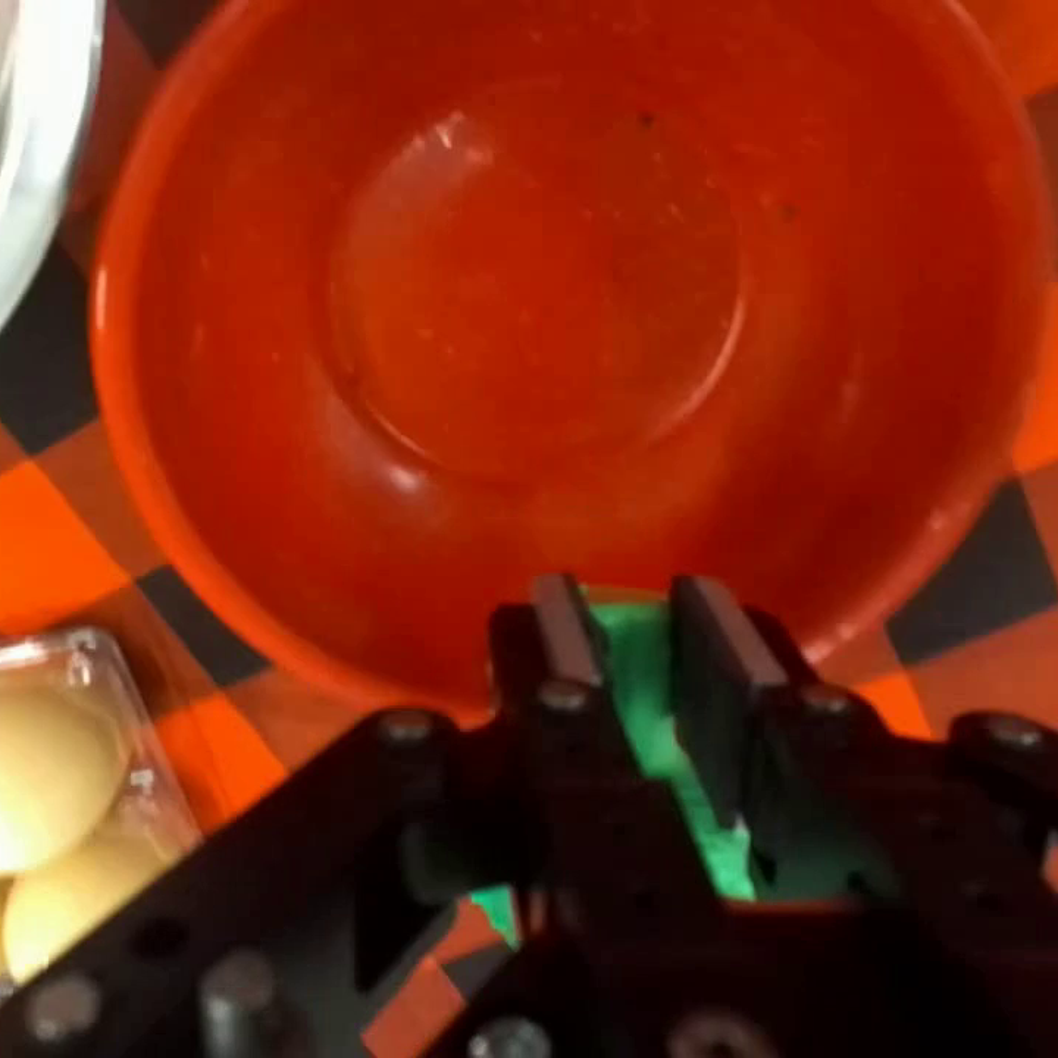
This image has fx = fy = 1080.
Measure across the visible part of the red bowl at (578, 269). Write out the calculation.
Real size ≈ 16.6 cm
Edge pixels: (94, 353), (1035, 353)
Size in the image = 1035 − 94 = 941 px
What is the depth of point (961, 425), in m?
0.198
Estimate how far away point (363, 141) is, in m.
0.221
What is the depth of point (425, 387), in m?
0.248
